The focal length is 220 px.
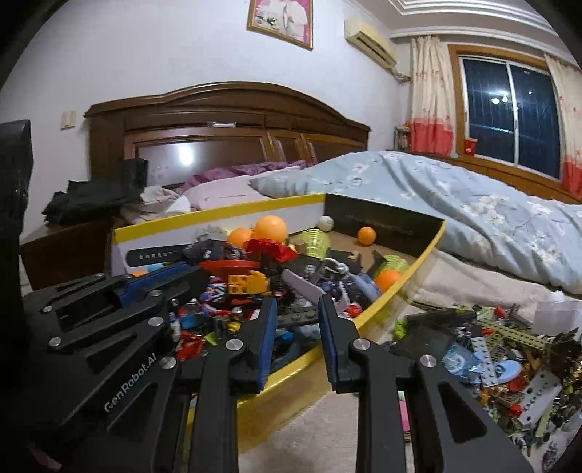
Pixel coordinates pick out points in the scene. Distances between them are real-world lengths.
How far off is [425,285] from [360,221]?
0.766ft

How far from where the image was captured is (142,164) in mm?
648

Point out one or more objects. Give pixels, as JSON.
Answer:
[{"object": "white box", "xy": [560, 313]}]

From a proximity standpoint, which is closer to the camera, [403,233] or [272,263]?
[272,263]

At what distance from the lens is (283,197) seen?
0.760 metres

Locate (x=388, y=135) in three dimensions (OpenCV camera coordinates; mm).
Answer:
(1066, -1251, 2191)

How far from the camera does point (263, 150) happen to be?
110.8 centimetres

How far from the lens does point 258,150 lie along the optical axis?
108.8cm

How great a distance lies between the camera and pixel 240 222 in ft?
1.364

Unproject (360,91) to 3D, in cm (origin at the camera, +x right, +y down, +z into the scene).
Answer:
(60.6, -144.1, 168.1)

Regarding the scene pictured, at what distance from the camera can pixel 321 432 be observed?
12.0 centimetres

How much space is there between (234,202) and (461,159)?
240.8 cm

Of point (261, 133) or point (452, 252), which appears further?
point (261, 133)

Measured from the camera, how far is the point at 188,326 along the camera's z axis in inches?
6.73

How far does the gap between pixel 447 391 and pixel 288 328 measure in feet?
0.328

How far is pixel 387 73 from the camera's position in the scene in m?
1.905

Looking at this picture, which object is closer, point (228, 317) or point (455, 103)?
point (228, 317)

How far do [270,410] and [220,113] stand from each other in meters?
1.204
